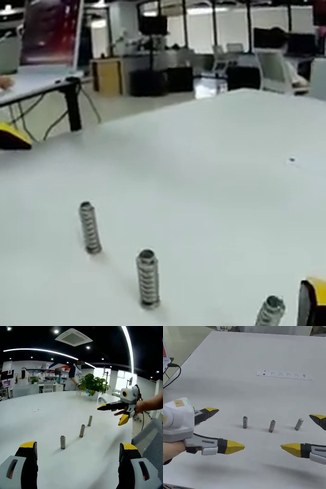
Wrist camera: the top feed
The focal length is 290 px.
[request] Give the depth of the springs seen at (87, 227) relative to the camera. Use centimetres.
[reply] Around 29.1 cm
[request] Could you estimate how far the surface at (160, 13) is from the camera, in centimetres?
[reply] Around 557.7 cm
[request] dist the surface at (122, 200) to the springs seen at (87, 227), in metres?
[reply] Around 0.113 m
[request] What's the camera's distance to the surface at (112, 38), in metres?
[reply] Around 5.513 m
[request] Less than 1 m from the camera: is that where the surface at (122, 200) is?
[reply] Yes
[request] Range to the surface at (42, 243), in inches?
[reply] Around 12.2 in
